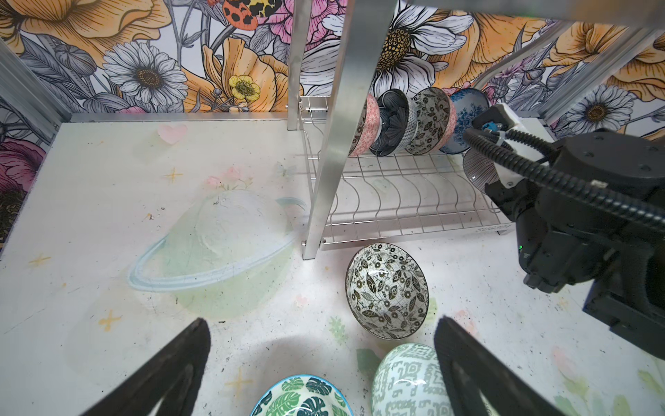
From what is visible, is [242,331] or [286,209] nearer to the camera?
[242,331]

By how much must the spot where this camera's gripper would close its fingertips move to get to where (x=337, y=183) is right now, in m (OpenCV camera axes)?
(0.012, -0.065, 0.118)

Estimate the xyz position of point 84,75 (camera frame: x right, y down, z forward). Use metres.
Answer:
(-0.427, -0.208, 0.414)

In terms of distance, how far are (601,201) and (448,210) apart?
325 mm

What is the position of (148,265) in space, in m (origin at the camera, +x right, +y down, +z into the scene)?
(-0.257, 0.089, 0.342)

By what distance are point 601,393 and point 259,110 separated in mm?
749

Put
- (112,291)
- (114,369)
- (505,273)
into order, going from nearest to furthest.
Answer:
(114,369) → (112,291) → (505,273)

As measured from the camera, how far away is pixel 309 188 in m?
0.440

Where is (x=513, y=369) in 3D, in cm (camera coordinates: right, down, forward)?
(28.1, 23.4, 34.6)

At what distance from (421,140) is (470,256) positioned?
0.232 m

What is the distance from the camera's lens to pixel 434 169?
1.659 feet

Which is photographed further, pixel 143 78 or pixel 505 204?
pixel 143 78

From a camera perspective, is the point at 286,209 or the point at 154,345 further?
the point at 286,209

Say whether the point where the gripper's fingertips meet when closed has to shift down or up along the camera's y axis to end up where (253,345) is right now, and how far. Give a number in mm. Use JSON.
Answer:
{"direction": "down", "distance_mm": 131}

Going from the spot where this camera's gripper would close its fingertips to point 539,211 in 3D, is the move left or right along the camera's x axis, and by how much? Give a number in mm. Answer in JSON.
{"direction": "right", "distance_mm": 191}

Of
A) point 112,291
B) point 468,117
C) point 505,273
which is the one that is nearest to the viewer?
point 112,291

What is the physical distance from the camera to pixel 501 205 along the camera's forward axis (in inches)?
12.33

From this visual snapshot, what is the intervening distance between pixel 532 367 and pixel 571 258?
0.255 m

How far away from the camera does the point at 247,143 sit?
1.538 ft

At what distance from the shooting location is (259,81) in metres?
0.477

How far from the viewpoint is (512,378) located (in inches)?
2.57

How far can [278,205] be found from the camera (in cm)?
41.5

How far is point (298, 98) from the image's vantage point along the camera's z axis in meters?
0.439

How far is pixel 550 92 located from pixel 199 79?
0.889 metres

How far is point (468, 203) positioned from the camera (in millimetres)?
477

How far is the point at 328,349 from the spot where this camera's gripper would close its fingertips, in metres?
0.270

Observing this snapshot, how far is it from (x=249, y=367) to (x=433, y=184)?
1.438 ft
